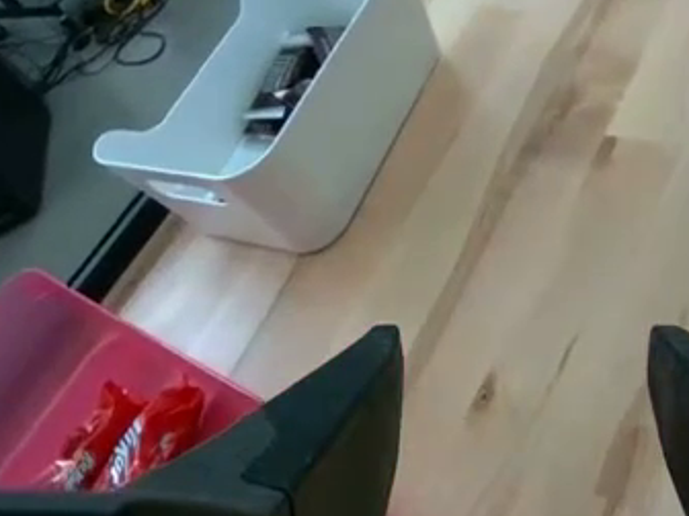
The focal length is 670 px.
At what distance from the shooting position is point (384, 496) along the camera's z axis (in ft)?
0.307

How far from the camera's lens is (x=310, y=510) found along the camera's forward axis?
2.56 inches

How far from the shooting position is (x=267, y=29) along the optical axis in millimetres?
483

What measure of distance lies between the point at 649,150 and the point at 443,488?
19.4 cm

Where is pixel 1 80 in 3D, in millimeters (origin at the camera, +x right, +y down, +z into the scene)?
(-1165, -617, 2517)

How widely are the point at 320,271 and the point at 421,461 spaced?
13.2cm

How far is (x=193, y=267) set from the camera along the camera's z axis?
44.1 centimetres

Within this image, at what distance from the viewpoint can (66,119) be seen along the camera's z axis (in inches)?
103.23

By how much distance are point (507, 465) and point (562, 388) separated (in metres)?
0.040

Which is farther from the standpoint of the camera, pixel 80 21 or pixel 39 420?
pixel 80 21

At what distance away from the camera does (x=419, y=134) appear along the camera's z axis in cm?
40.8

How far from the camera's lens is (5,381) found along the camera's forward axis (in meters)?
0.414

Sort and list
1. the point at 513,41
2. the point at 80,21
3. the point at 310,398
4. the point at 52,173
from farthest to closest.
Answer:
the point at 80,21 → the point at 52,173 → the point at 513,41 → the point at 310,398

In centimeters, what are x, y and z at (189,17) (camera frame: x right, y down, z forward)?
(-57.7, -92.4, 265.5)

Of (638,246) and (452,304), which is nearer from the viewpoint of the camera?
(638,246)

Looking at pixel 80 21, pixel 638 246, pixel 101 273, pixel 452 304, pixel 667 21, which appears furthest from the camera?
pixel 80 21

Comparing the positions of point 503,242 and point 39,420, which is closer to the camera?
point 503,242

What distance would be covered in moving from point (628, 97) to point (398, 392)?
0.304 metres

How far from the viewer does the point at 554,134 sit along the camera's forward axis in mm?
355

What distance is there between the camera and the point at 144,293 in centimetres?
44.9

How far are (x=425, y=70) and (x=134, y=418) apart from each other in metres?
0.265

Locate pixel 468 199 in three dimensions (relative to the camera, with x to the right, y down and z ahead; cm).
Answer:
(6.9, -3.2, 35.9)

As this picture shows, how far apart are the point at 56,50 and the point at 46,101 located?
0.307 meters
